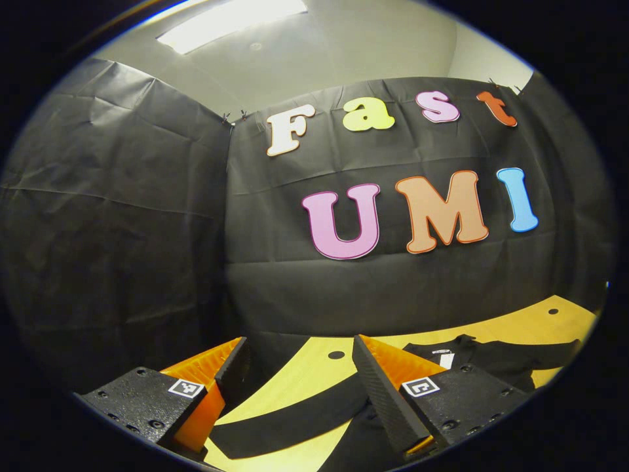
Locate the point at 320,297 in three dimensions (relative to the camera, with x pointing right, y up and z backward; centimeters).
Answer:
(2.2, -25.6, -73.4)

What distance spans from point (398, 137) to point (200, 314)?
3.585 ft

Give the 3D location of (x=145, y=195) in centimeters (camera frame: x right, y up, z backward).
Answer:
(-54.2, 15.4, -49.4)

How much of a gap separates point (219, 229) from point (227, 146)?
59.1 centimetres

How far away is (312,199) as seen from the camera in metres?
0.797

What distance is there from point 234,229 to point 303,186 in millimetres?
402

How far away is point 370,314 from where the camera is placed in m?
0.669

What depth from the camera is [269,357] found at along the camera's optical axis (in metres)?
0.776

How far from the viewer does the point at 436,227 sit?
0.620m

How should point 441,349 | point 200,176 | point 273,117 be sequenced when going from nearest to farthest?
point 441,349 → point 200,176 → point 273,117

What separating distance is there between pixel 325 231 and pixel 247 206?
1.347 feet

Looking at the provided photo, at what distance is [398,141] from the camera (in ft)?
2.262

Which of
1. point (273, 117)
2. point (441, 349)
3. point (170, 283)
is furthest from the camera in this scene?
point (273, 117)

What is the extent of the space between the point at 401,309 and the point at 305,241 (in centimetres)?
45.7

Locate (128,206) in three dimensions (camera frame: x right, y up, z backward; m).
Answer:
(-0.548, 0.104, -0.424)

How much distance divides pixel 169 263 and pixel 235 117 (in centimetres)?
115.9

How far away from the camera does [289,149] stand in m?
0.876

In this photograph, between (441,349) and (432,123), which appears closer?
(441,349)

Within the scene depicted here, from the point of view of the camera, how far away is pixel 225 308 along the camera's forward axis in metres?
0.809

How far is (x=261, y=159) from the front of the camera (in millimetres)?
933

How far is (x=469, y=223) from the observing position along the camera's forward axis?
1.902ft

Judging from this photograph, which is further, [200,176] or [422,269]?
[200,176]

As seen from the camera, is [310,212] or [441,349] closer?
[441,349]
